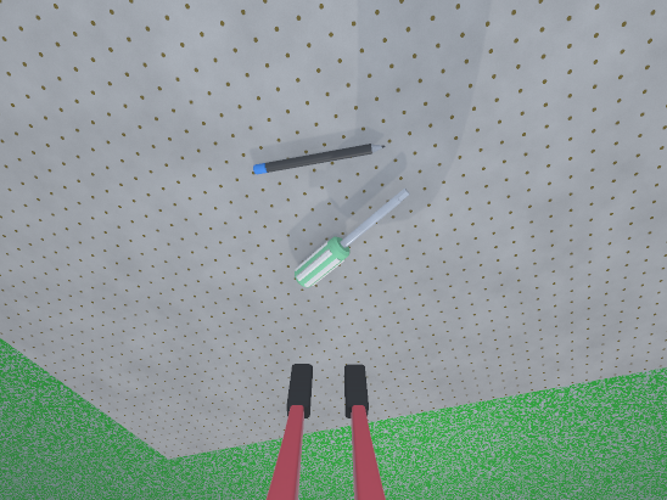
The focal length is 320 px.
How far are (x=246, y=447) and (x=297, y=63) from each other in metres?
2.17

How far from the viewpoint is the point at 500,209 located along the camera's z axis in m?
0.31

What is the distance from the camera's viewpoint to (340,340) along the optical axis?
41.6cm

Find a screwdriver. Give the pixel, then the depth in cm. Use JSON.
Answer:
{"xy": [338, 247], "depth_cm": 31.2}

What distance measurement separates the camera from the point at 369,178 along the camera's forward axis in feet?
0.97

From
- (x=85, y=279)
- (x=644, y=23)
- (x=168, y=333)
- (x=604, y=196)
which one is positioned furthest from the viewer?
(x=168, y=333)

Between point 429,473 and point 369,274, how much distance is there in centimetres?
222.6

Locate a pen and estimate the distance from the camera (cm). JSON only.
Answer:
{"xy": [317, 158], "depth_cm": 28.0}

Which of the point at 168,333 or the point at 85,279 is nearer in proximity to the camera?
the point at 85,279

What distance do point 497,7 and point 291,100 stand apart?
0.530ft

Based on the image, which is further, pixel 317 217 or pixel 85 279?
pixel 85 279

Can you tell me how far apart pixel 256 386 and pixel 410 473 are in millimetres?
2050

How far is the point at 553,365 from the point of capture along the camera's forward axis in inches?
16.78

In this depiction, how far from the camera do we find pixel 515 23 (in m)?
0.23

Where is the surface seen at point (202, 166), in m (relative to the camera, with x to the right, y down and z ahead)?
(-0.120, -0.077, 0.297)

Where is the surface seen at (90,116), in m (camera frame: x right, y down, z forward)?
(-0.206, -0.114, 0.278)

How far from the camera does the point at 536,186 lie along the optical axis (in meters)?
0.29

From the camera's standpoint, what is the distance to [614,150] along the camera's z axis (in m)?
0.27

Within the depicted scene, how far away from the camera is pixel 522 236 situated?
0.32 meters
